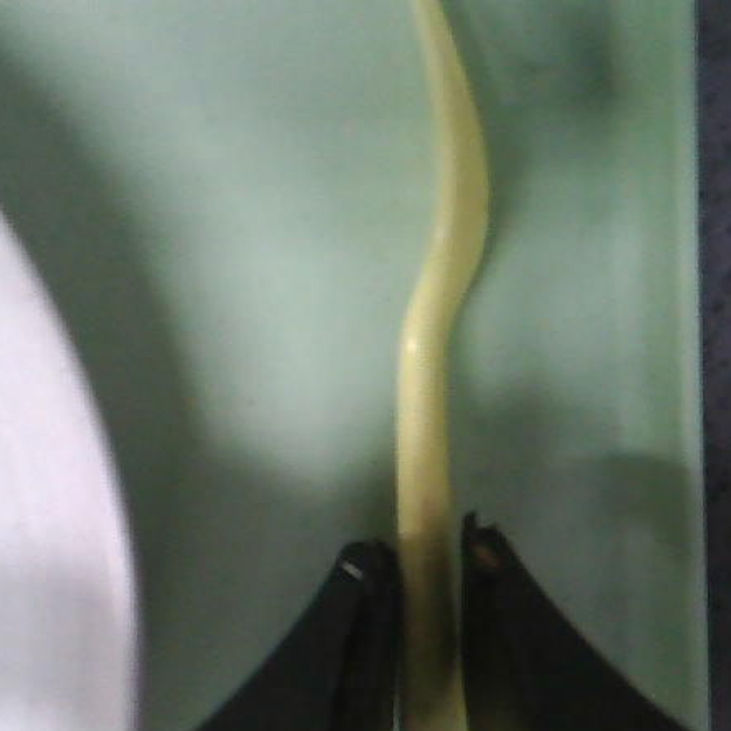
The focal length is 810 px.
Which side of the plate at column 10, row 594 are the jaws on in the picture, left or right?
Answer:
Right
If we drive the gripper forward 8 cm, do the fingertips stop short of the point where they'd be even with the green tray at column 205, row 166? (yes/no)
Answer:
No
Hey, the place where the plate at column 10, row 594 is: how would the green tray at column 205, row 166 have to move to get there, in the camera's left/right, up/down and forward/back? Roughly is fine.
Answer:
Left: 3 cm, down: 6 cm, back: 1 cm
